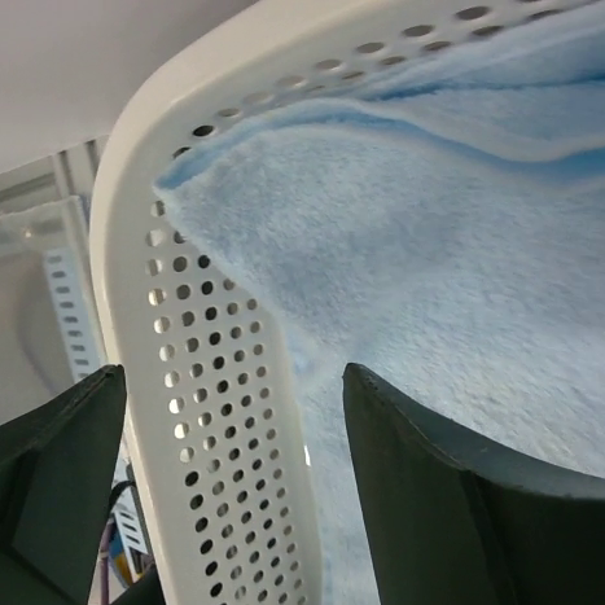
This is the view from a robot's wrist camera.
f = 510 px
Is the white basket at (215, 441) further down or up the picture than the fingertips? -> down
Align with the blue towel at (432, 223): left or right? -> right
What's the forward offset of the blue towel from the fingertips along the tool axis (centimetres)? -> about 4.9 cm
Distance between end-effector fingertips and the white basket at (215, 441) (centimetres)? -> about 9.0 cm
